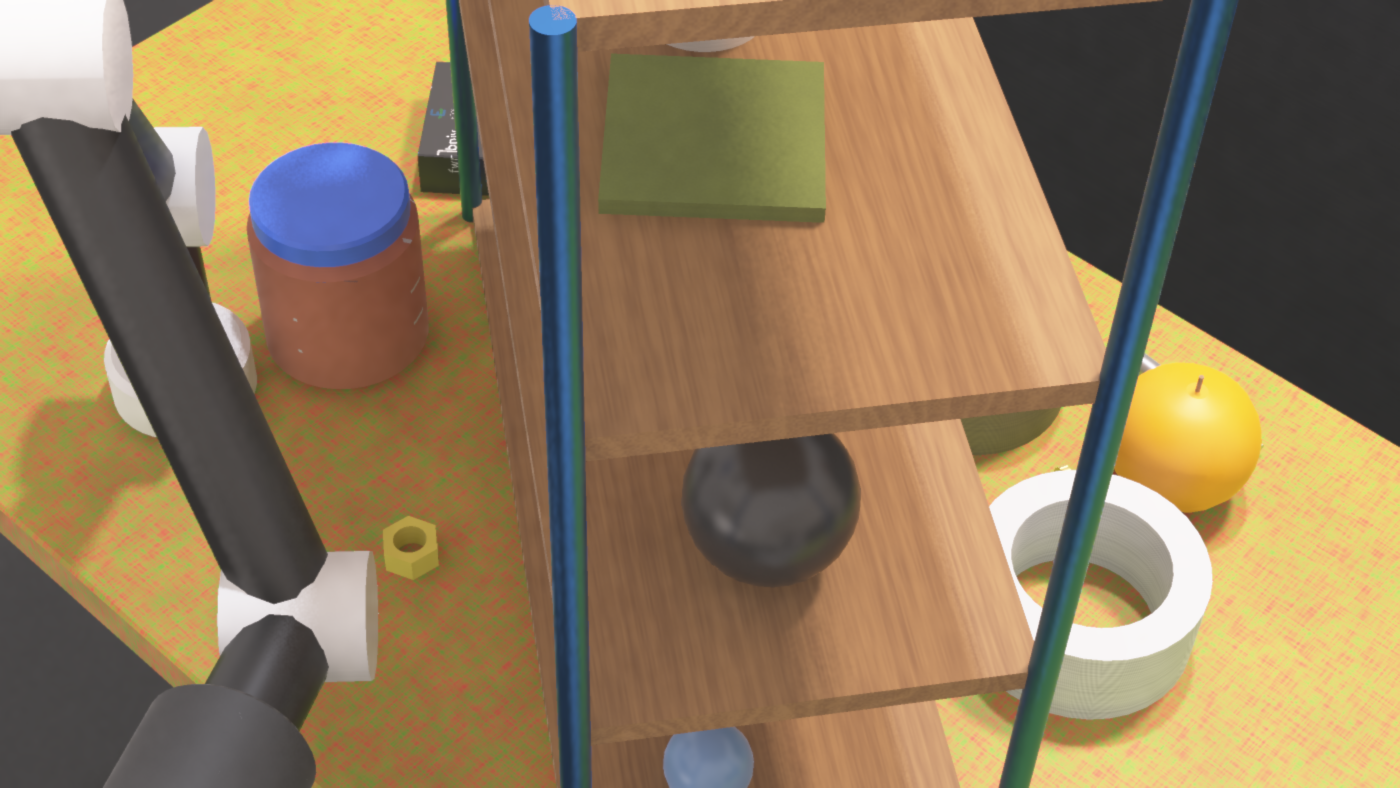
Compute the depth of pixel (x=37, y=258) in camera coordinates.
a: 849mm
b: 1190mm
b: 1190mm
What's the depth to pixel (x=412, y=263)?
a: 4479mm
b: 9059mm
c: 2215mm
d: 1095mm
d: 1095mm
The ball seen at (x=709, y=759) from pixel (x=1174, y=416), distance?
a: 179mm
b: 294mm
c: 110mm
b: 294mm
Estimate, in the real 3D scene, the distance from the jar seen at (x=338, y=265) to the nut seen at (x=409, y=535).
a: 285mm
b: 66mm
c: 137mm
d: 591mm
c: 137mm
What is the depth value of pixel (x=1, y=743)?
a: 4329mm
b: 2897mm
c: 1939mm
c: 1939mm
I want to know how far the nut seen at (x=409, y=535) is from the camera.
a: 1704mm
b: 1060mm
b: 1060mm
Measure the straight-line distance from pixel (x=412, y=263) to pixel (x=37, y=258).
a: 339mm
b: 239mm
b: 239mm
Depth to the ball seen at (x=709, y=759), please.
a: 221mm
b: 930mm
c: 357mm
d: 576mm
b: 930mm
